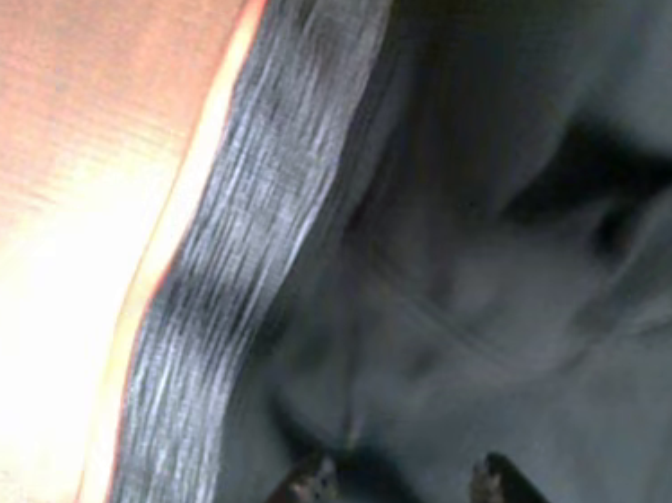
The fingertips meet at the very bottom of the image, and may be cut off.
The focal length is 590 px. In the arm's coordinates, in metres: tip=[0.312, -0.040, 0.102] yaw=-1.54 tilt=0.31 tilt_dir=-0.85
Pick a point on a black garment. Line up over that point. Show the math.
Black garment: pixel (629, 288)
Going straight down, the gripper lands at: (323, 292)
Offset right in the image ≈ 0.116 m
Offset up in the image ≈ -0.004 m
Image right, in the arm's axes = (cos(yaw), sin(yaw)) = (cos(-1.54), sin(-1.54)) = (0.031, -1.000)
Image up, in the arm's axes = (-sin(yaw), cos(yaw)) = (1.000, 0.031)
Move = offset right · image right + offset up · image up = 0.116 · (0.031, -1.000) + (-0.004) · (1.000, 0.031) = (0.000, -0.116) m
Target = tip + move = (0.312, -0.040) + (0.000, -0.116) = (0.312, -0.156) m
Length of the move = √(0.000² + (-0.116)²) = 0.116 m
Already lined up (within 0.02 m)? 0.116 ≥ 0.02, so no
